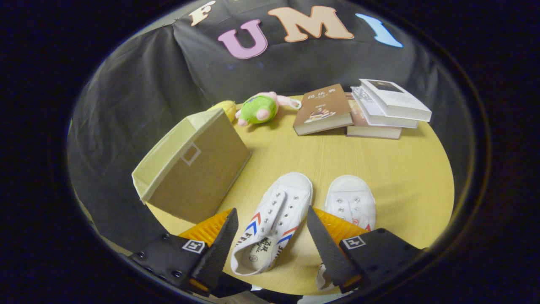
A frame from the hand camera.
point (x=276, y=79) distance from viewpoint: 28 inches
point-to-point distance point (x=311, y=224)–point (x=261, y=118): 15 inches
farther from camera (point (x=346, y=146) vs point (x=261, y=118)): Point (x=261, y=118)
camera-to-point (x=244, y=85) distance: 31 inches
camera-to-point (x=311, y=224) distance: 5 inches
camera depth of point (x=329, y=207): 8 inches
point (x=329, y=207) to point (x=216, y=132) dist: 11 inches
